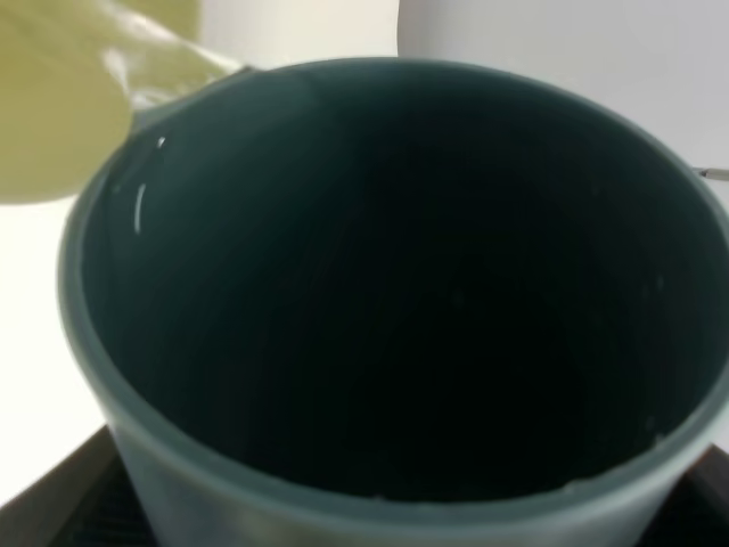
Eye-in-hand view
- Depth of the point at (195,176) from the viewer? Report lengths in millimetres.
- About 101 millimetres
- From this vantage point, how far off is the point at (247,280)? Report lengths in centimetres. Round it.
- About 12 centimetres
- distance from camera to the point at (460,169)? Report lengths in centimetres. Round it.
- About 12 centimetres
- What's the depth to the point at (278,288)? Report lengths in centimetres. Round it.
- About 13 centimetres
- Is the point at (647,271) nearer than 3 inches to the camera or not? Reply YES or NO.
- NO
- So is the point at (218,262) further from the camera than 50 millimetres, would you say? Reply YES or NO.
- YES
